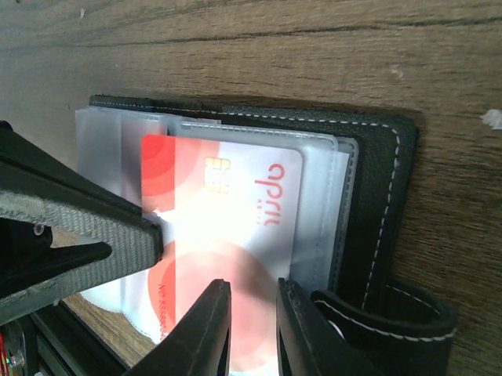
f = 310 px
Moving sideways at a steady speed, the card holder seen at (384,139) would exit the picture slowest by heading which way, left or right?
left
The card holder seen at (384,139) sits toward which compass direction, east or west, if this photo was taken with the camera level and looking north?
east
